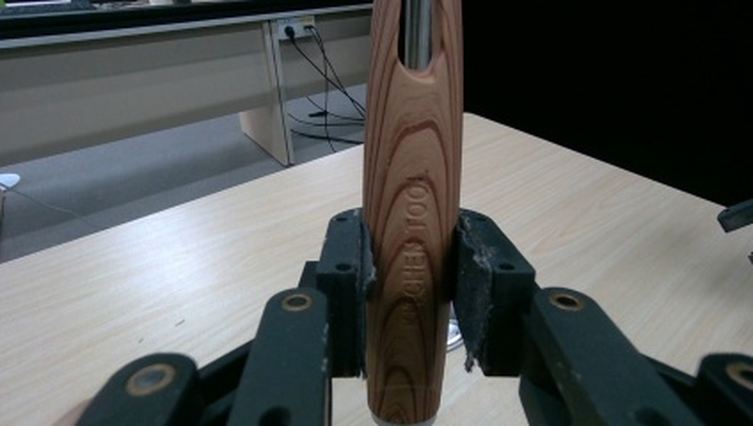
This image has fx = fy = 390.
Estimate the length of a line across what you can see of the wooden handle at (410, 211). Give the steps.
Actual size ≈ 2.2 cm
Opposite edges: (364, 210), (456, 213)
Size in the image = sqrt((456 - 364)^2 + (213 - 210)^2) = 92 px
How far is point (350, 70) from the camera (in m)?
1.95
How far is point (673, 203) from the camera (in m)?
0.52
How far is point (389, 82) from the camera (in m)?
0.08
